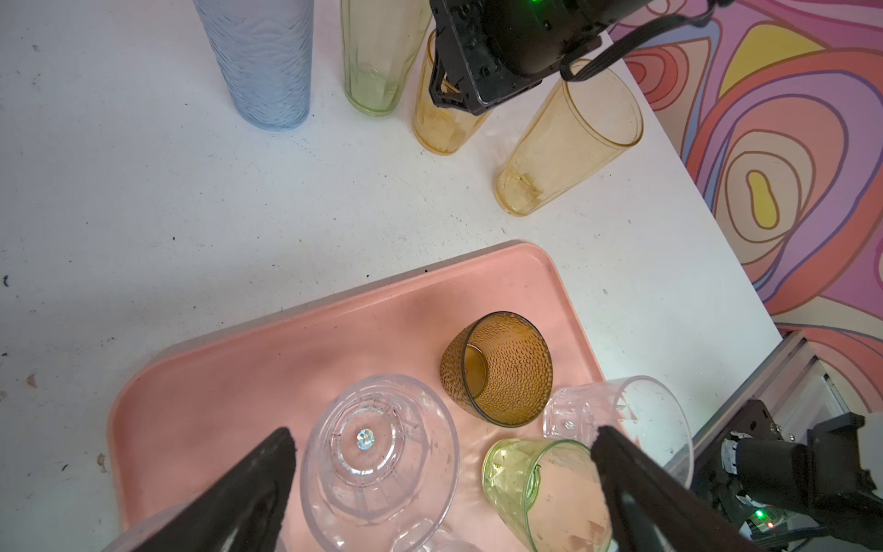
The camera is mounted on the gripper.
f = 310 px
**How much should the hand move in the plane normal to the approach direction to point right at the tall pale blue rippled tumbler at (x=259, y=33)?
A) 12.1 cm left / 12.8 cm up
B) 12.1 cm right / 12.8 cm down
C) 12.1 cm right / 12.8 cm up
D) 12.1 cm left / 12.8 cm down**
A) 12.1 cm left / 12.8 cm up

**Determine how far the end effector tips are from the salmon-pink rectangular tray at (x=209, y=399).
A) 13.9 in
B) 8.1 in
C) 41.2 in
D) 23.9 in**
B) 8.1 in

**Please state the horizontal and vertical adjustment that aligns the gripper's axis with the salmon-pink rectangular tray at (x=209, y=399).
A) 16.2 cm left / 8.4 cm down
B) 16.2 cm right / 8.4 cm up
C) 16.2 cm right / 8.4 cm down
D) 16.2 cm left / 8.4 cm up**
A) 16.2 cm left / 8.4 cm down

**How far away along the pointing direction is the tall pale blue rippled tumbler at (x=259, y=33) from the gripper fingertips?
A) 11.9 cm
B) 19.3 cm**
B) 19.3 cm

